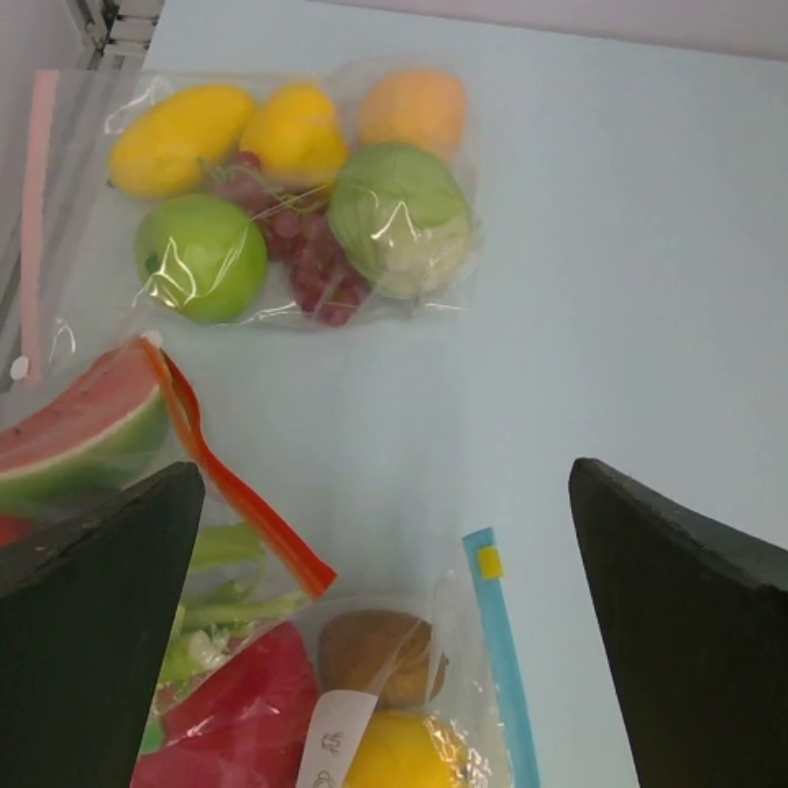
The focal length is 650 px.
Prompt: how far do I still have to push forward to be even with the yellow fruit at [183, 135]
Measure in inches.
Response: 11.7 in

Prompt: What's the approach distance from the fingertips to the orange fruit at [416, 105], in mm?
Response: 312 mm

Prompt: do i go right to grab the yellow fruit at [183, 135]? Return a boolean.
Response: false

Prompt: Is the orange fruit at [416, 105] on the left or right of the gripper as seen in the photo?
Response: right

